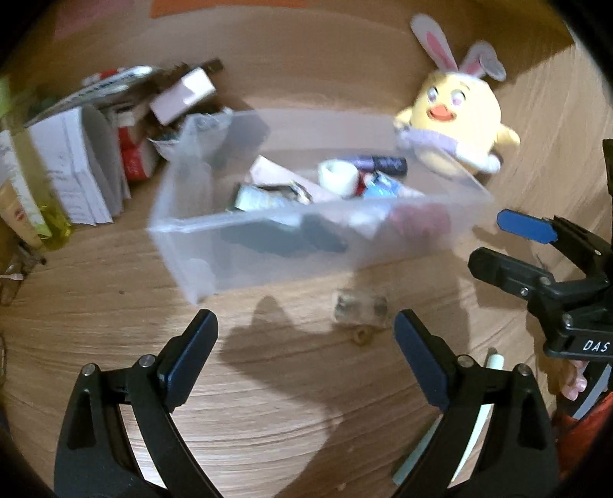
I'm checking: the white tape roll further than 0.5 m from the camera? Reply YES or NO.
NO
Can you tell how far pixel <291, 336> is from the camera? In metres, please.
0.147 m
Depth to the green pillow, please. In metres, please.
not found
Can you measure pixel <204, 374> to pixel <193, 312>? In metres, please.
0.045 m
